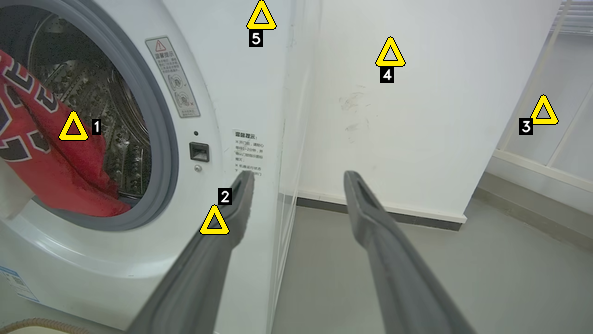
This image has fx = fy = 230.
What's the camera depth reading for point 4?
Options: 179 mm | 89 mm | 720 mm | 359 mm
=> 720 mm
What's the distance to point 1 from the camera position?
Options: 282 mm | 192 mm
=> 282 mm
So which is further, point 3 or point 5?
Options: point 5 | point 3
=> point 3
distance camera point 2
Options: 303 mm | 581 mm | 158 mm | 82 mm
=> 82 mm
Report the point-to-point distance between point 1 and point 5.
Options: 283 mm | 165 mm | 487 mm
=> 283 mm
